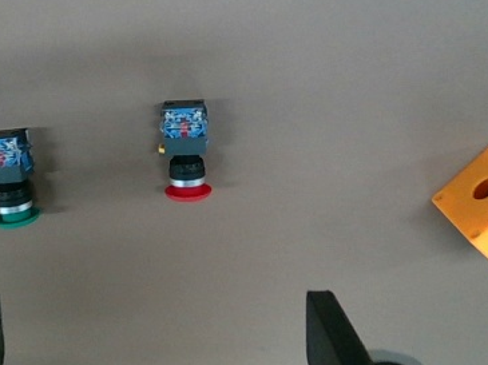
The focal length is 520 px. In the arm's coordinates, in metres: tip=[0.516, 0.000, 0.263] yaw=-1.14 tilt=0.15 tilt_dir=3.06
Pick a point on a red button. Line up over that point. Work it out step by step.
Red button: at (186, 143)
Where the gripper would land: (195, 113)
Error right in the picture ≈ -0.007 m
Error up in the picture ≈ -0.024 m
Picture right, in the arm's axes = (cos(yaw), sin(yaw)) = (cos(-1.14), sin(-1.14)) = (0.418, -0.909)
Picture up, in the arm's axes = (-sin(yaw), cos(yaw)) = (0.909, 0.418)
Move = error right * picture right + error up * picture up = -0.007 * (0.418, -0.909) + (-0.024) * (0.909, 0.418) = (-0.025, -0.004) m
New position = tip + move = (0.516, 0.000) + (-0.025, -0.004) = (0.491, -0.004) m
Distance to move = sqrt((-0.025)^2 + (-0.004)^2) = 0.025 m
Already lined up (within 0.02 m)? 0.025 >= 0.02, so no
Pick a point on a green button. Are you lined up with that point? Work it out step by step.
Green button: at (8, 178)
Where the gripper would land: (195, 113)
Error right in the picture ≈ -0.152 m
Error up in the picture ≈ -0.055 m
Picture right, in the arm's axes = (cos(yaw), sin(yaw)) = (cos(-1.14), sin(-1.14)) = (0.418, -0.909)
Picture up, in the arm's axes = (-sin(yaw), cos(yaw)) = (0.909, 0.418)
Move = error right * picture right + error up * picture up = -0.152 * (0.418, -0.909) + (-0.055) * (0.909, 0.418) = (-0.114, 0.115) m
New position = tip + move = (0.516, 0.000) + (-0.114, 0.115) = (0.402, 0.115) m
Distance to move = sqrt((-0.114)^2 + 0.115^2) = 0.162 m
Lined up (within 0.02 m)? 0.162 >= 0.02, so no
